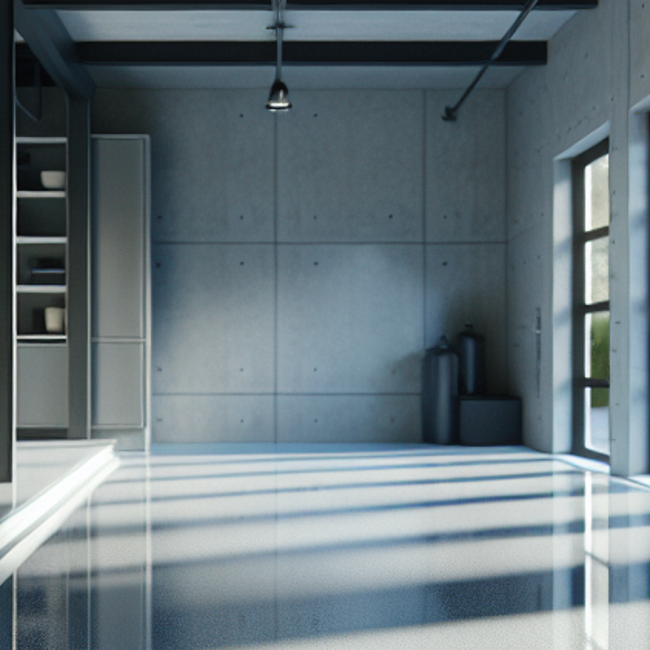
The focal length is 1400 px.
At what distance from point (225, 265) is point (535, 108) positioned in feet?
11.6

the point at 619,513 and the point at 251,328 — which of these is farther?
the point at 251,328

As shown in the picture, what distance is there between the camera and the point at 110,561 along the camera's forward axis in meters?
5.90

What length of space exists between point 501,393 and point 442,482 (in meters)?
4.75

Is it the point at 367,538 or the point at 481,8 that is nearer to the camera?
the point at 367,538

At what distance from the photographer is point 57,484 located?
8434 millimetres

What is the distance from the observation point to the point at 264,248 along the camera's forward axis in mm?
14763

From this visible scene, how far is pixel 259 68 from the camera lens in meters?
13.6

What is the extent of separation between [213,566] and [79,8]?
6.10 metres

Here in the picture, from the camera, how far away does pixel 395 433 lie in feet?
48.6

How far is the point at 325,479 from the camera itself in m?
10.3

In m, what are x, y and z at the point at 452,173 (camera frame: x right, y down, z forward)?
(1.31, -1.54, 14.86)

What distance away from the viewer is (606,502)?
329 inches

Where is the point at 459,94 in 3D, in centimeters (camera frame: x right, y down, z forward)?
(139, -237, 1507)

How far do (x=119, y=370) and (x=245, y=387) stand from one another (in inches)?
60.5

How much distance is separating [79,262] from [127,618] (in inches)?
336

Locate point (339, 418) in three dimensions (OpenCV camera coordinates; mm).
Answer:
(153, 984, 14764)

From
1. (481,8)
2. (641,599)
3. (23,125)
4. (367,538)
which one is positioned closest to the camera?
(641,599)

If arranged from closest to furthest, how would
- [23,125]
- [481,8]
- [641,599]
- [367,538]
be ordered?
[641,599] → [367,538] → [481,8] → [23,125]

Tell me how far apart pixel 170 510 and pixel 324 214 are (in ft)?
23.5

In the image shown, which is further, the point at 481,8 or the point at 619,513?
the point at 481,8

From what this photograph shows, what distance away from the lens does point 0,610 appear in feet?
15.3

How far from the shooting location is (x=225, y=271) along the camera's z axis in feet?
48.3
